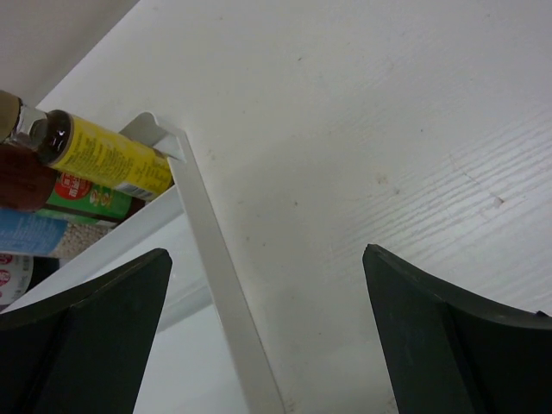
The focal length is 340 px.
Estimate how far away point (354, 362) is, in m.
0.201
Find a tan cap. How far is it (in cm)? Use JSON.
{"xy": [10, 105], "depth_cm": 18.4}
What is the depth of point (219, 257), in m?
0.245
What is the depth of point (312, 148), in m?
0.245
